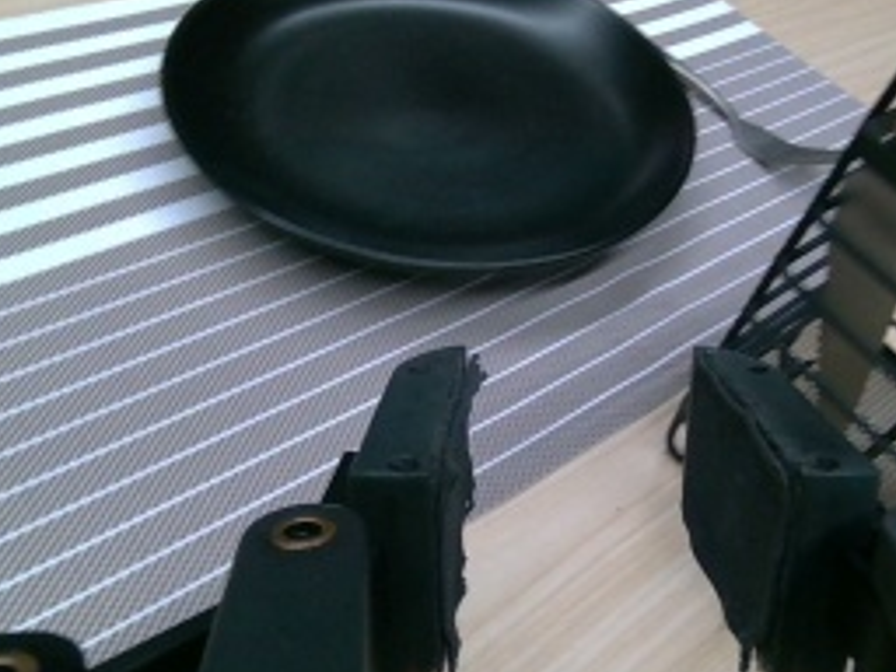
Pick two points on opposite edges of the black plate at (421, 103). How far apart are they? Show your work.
Physical size ≈ 20.3 cm
Edges: (169, 113), (691, 113)
Size in pixels = 691 − 169 = 522 px
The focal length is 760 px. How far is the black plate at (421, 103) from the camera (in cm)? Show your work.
Distance = focal length × physical size ÷ size in pixels = 760 × 20.3 ÷ 522 = 29.6 cm
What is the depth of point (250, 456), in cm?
22.6
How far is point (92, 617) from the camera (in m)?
0.193
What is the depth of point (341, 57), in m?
0.329
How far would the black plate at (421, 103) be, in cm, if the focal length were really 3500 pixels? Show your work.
Distance = focal length × physical size ÷ size in pixels = 3500 × 20.3 ÷ 522 = 136.1 cm
